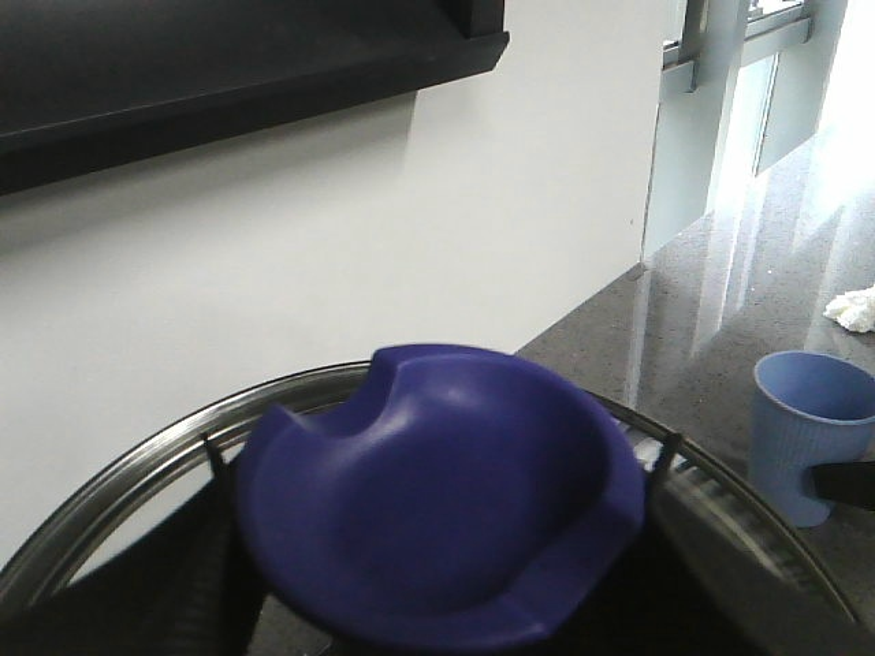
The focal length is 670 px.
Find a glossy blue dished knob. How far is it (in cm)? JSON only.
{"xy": [438, 513], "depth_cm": 9.6}
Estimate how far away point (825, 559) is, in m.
0.46
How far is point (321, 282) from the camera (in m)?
0.45
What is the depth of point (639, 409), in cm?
60.8
